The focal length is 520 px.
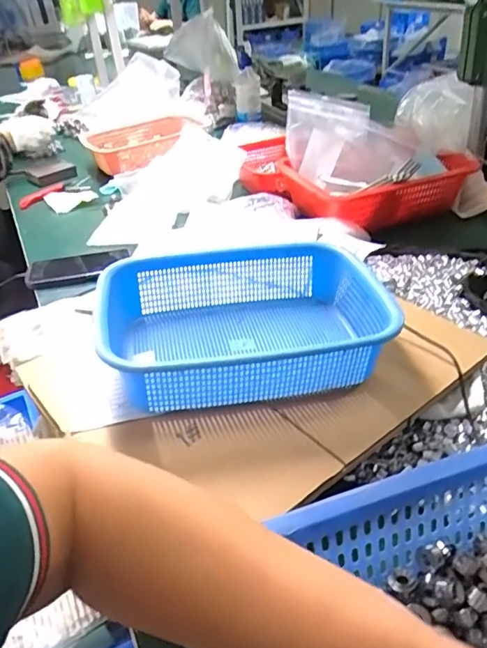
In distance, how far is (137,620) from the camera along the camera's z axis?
27.6cm

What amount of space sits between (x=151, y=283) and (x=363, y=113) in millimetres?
453

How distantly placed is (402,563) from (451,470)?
0.268 feet

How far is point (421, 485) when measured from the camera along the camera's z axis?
1.194ft

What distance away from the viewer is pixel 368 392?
0.510 metres

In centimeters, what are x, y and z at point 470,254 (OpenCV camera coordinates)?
(34.7, -10.6, 79.4)

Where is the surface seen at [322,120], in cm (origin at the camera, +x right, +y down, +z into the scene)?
(13.5, -34.7, 88.4)

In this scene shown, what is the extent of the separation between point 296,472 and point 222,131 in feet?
3.626

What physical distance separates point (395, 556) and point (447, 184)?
0.689m

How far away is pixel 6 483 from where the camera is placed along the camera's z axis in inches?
10.02

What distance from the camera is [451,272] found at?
0.745m

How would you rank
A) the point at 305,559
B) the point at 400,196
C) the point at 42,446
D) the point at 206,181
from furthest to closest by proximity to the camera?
the point at 206,181, the point at 400,196, the point at 42,446, the point at 305,559

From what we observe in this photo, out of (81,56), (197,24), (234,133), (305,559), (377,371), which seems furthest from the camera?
(81,56)

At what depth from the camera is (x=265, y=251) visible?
1.990 ft

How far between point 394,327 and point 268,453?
0.160 m

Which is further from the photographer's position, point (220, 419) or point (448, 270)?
point (448, 270)

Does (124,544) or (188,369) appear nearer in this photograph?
(124,544)

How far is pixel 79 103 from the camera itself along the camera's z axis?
1.555 meters

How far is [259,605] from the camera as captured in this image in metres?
0.255

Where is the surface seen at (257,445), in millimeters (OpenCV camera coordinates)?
(12, 108, 459)

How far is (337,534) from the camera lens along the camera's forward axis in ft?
1.173

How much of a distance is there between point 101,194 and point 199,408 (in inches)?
29.19

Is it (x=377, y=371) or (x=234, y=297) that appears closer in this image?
(x=377, y=371)
